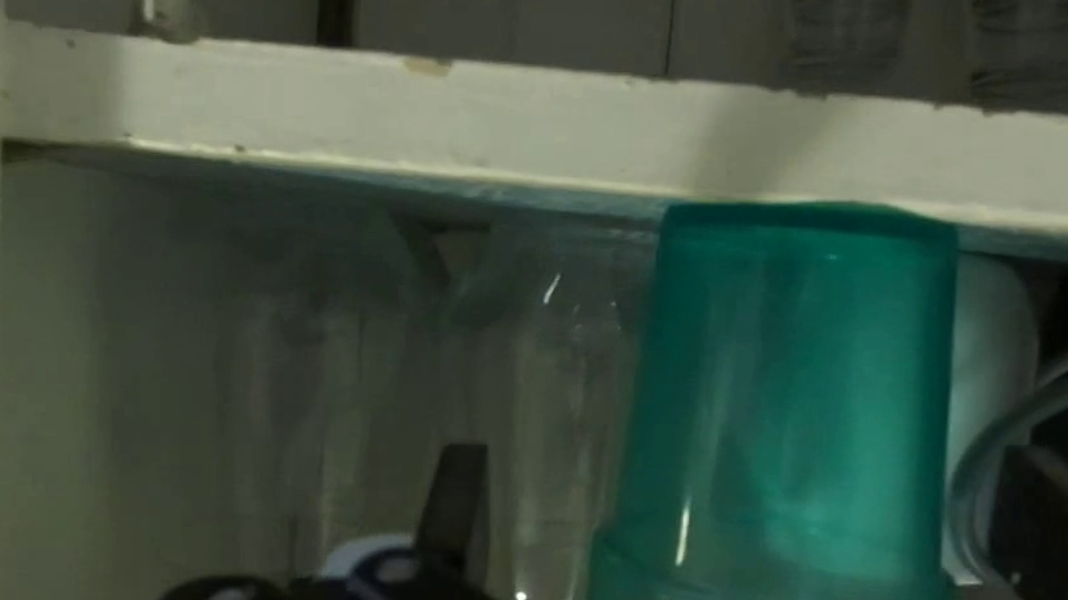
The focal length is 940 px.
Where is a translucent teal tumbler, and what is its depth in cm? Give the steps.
Pixel: (771, 589)
Edges: (626, 447), (943, 452)
Apparent size = sqrt((943 - 626)^2 + (452 - 447)^2) = 317 px
Real size: about 6.8 cm
Distance from the camera = focal length * real size / apparent size = 940 * 6.8 / 317 = 20.2 cm
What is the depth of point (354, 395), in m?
0.297
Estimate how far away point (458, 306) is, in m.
0.288
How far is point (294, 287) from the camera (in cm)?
28.8
